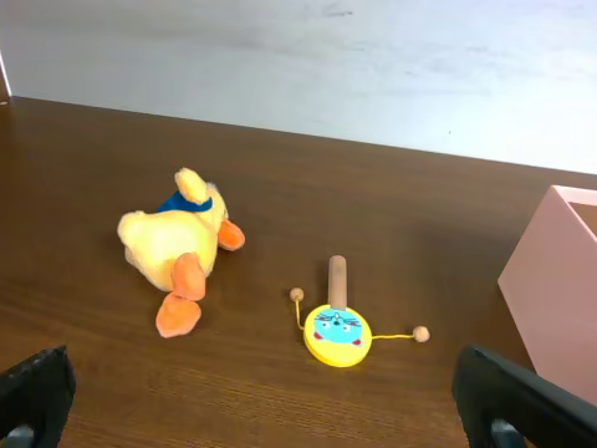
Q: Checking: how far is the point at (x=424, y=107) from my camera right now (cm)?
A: The depth is 57.6 cm.
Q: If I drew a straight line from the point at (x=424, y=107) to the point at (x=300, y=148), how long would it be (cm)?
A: roughly 18.1 cm
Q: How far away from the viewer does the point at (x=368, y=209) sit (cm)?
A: The point at (x=368, y=209) sits about 46.3 cm away.
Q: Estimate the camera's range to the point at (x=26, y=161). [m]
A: About 0.469 m from the camera.
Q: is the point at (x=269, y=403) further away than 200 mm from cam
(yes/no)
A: yes
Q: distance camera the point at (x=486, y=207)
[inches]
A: Estimated at 19.6 in.
